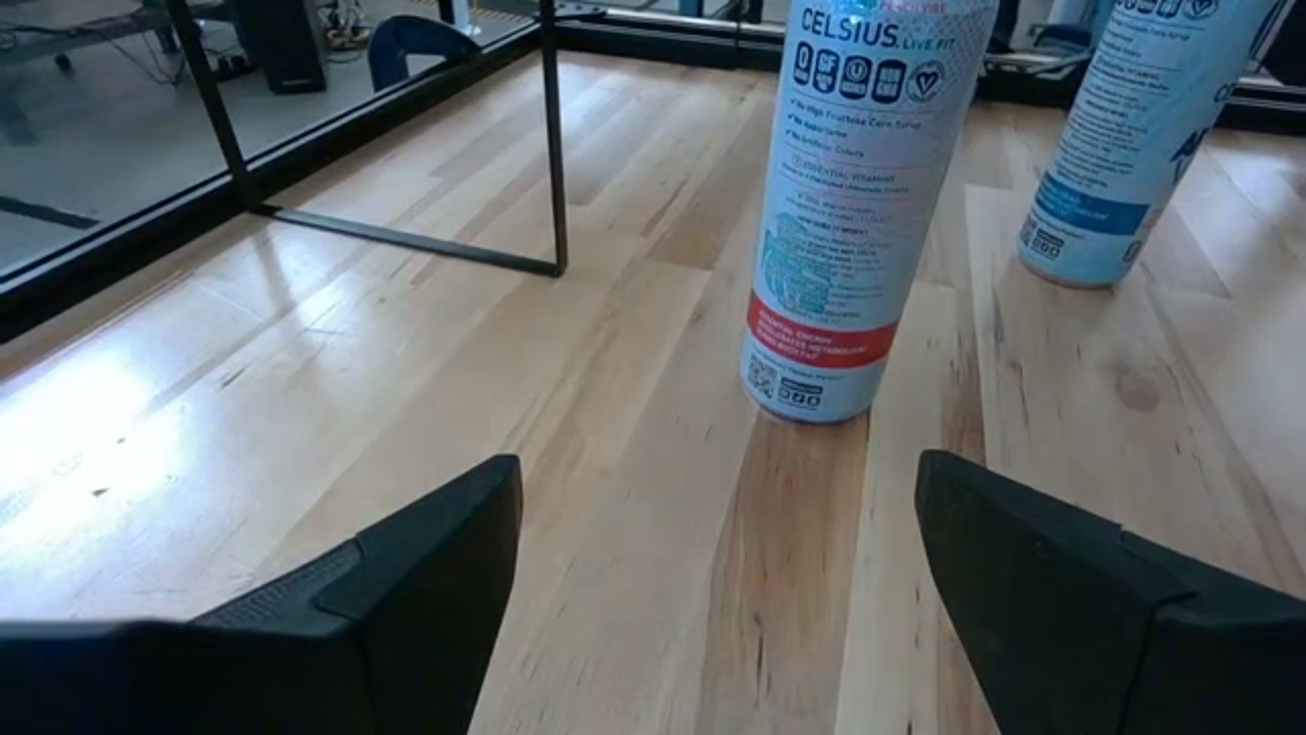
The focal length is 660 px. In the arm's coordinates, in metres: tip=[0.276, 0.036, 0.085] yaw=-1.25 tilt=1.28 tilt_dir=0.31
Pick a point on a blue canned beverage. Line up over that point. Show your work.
Blue canned beverage: at (1176, 47)
Going straight down, the gripper lands: below the picture
Offset right in the picture ≈ 0.208 m
Offset up in the picture ≈ 0.230 m
Picture right, in the arm's axes = (cos(yaw), sin(yaw)) = (cos(-1.25), sin(-1.25)) = (0.315, -0.949)
Picture up, in the arm's axes = (-sin(yaw), cos(yaw)) = (0.949, 0.315)
Move = offset right × picture right + offset up × picture up = 0.208 × (0.315, -0.949) + 0.230 × (0.949, 0.315) = (0.284, -0.125) m
New position = tip + move = (0.276, 0.036) + (0.284, -0.125) = (0.560, -0.089) m
Distance to move = √(0.284² + (-0.125)²) = 0.310 m
Lined up before moving (within 0.02 m)? 0.310 ≥ 0.02, so no
